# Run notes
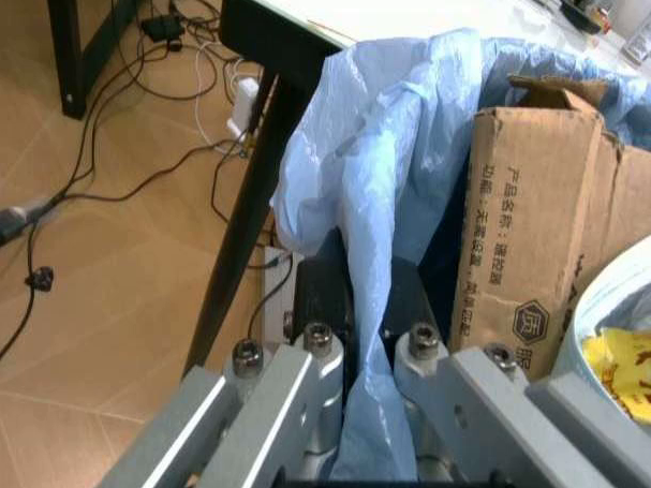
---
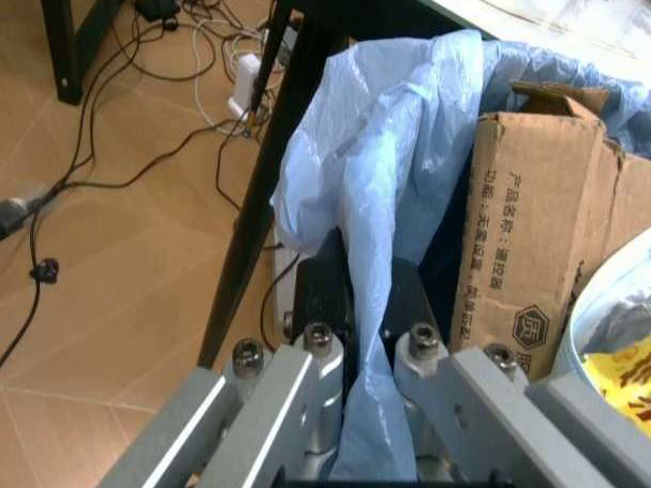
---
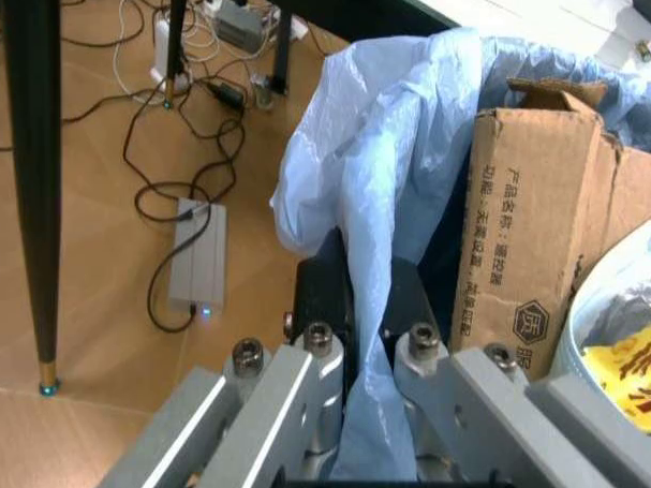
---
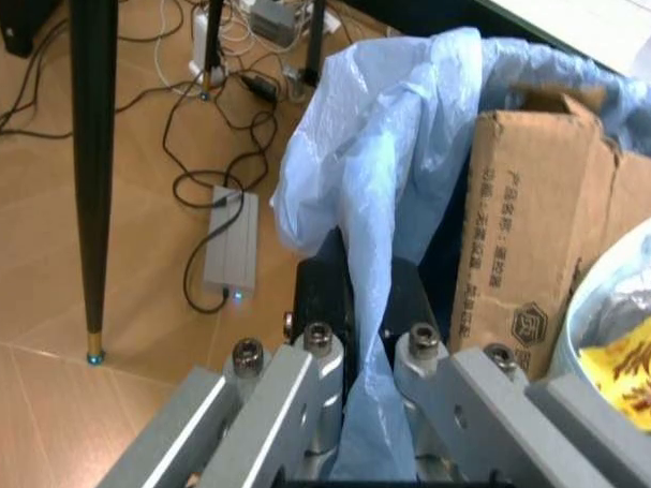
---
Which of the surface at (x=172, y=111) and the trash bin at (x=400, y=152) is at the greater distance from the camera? It would be the surface at (x=172, y=111).
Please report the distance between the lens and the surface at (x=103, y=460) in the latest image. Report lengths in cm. It's 65.5 centimeters away.
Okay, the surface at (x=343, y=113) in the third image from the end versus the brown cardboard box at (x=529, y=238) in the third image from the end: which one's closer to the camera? It's the brown cardboard box at (x=529, y=238) in the third image from the end.
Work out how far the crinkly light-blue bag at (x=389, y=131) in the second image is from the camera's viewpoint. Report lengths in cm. Maybe 10.7 centimeters.
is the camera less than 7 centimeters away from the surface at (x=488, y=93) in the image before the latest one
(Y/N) N
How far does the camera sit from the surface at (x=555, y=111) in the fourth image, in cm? I'd estimate 12.7 centimeters.
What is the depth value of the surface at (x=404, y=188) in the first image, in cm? Looks like 13.6 centimeters.
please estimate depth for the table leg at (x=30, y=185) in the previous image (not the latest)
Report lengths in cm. 41.8 centimeters, roughly.
